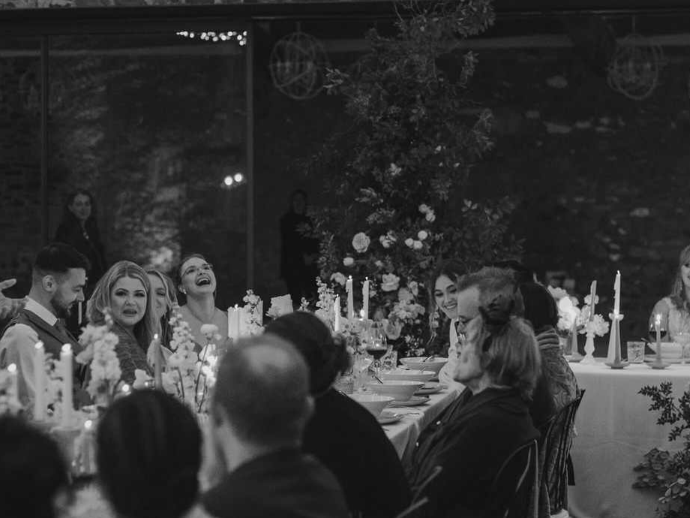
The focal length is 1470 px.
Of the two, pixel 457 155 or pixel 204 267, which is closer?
pixel 204 267

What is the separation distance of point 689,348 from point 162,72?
4.59 meters

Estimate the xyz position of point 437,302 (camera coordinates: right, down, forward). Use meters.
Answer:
(0.52, 0.24, 8.20)

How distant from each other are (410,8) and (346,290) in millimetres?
2031

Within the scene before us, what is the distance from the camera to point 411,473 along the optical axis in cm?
516

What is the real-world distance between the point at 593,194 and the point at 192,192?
2995mm

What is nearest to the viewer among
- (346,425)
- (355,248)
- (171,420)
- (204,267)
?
(171,420)

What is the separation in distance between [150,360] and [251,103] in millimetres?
4715

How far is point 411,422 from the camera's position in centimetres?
578

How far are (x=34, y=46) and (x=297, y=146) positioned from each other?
206cm

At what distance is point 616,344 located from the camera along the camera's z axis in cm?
790

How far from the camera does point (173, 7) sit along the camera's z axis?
10095 millimetres

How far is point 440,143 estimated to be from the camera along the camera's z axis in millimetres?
8991

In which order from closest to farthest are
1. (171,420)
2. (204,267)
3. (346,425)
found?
1. (171,420)
2. (346,425)
3. (204,267)

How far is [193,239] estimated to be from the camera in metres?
10.7

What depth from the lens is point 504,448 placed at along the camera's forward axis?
14.8ft

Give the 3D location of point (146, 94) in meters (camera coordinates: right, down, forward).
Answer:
(-1.47, -1.21, 10.87)

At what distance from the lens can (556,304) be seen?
6.96 meters

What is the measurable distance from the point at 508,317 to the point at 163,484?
270 cm

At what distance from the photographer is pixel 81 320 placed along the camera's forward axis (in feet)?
25.1

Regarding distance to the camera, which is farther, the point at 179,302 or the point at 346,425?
the point at 179,302

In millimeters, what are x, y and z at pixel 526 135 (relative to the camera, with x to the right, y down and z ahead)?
(1377, -938, 11157)

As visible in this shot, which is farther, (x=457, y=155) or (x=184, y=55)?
(x=184, y=55)
